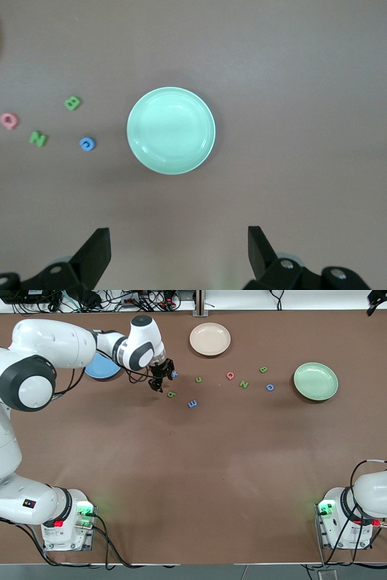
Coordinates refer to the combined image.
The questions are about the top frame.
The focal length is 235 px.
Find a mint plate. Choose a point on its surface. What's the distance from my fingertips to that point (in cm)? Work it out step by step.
Where the fingertips would meet: pixel (179, 231), depth ≈ 16.4 cm
Mint plate: pixel (171, 130), depth ≈ 54.6 cm
Forward = object depth - fingertip depth = 54.6 - 16.4 = 38.2 cm
Right of the fingertips ≈ -4.4 cm
Down from the fingertips ≈ -9.5 cm
Distance = √(forward² + right² + down²) = √(38.2² + (-4.4)² + (-9.5)²) = 39.6 cm
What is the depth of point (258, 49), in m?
0.506
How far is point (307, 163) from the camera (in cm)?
55.8
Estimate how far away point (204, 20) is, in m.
0.496
